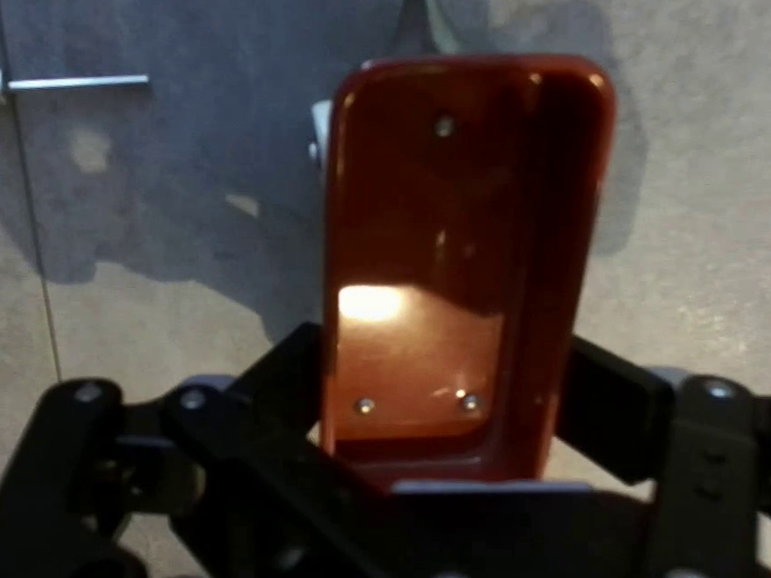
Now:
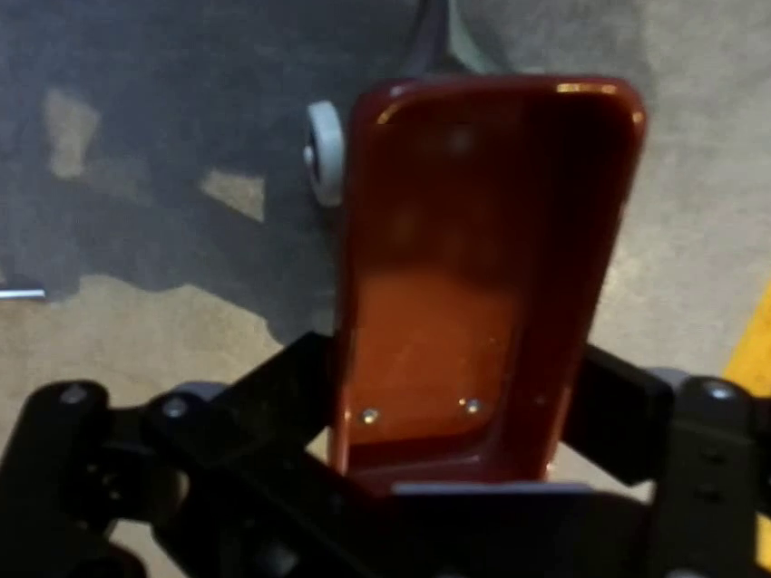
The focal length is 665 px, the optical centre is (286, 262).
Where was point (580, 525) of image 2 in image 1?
on the gripper
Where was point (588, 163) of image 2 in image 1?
moved
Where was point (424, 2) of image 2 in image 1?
moved
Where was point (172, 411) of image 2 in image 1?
on the gripper
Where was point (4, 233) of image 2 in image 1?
[107, 9]
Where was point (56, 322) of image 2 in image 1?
[162, 117]
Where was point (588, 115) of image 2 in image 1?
moved
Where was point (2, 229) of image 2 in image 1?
[105, 4]
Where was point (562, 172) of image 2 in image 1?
moved
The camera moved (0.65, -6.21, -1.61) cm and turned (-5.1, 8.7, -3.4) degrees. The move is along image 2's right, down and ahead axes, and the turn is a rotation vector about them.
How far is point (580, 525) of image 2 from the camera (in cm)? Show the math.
Same point in image 1: it moves with the camera, so can't triangulate
Depth ≈ 8.8 cm
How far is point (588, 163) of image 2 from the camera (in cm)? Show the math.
Same point in image 1: it moved, so can't triangulate
Depth ≈ 12.4 cm
